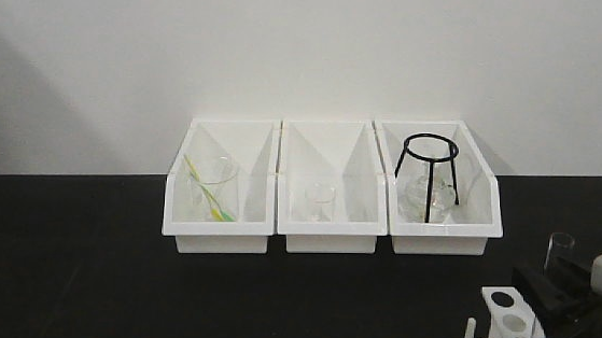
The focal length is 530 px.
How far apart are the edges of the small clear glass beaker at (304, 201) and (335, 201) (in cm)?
5.4
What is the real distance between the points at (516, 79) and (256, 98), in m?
0.441
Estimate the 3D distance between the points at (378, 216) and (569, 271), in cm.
31.8
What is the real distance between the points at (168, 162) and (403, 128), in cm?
42.0
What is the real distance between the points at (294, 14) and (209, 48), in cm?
15.0
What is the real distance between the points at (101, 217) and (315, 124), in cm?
38.4
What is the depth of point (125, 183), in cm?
94.9
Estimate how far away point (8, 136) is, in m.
0.939
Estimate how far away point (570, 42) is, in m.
0.864
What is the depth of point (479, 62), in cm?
87.9
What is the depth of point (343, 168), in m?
0.943
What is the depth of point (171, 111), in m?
0.911
